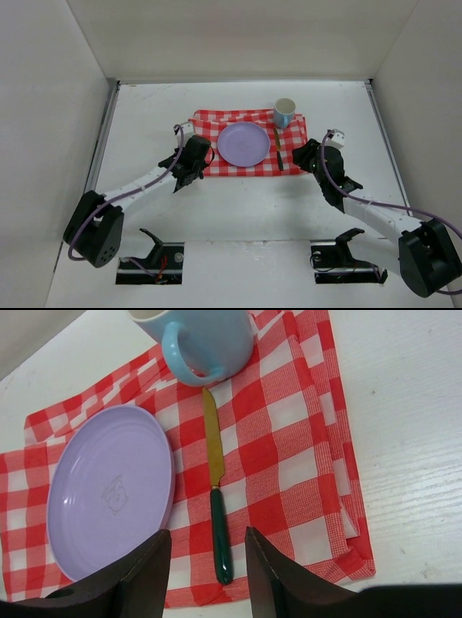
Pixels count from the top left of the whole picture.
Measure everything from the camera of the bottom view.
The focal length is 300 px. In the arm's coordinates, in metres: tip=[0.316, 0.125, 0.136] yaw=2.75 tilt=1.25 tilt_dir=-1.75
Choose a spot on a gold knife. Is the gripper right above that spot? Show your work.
Gold knife: pixel (217, 518)
Where the gripper would land: (285, 555)
Offset right in the image ≈ -0.052 m
Offset up in the image ≈ 0.034 m
Image right, in the arm's axes = (cos(yaw), sin(yaw)) = (cos(2.75), sin(2.75)) = (-0.924, 0.382)
Image up, in the arm's axes = (-sin(yaw), cos(yaw)) = (-0.382, -0.924)
Move = offset right × image right + offset up × image up = -0.052 × (-0.924, 0.382) + 0.034 × (-0.382, -0.924) = (0.035, -0.051) m
Target = tip + move = (0.316, 0.125) + (0.035, -0.051) = (0.351, 0.074) m
Distance to move = √(0.035² + (-0.051)²) = 0.062 m
Lined up (within 0.02 m)? 0.062 ≥ 0.02, so no
